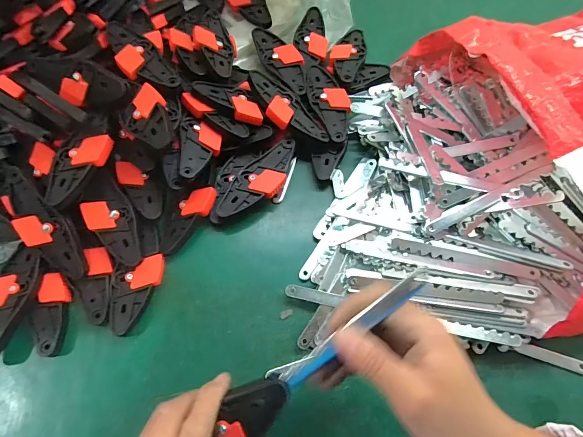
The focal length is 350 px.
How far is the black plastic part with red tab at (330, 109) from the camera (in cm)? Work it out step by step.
Edges: (306, 70), (346, 137)
True size: about 9.7 cm
Size in the image = sqrt((346 - 306)^2 + (137 - 70)^2) = 78 px
Distance = focal length * true size / size in the image = 350 * 9.7 / 78 = 43.5 cm
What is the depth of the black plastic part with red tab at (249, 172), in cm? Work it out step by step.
Edges: (292, 138), (213, 222)
True size: about 13.3 cm
Size in the image = sqrt((292 - 213)^2 + (222 - 138)^2) = 115 px
Distance = focal length * true size / size in the image = 350 * 13.3 / 115 = 40.5 cm
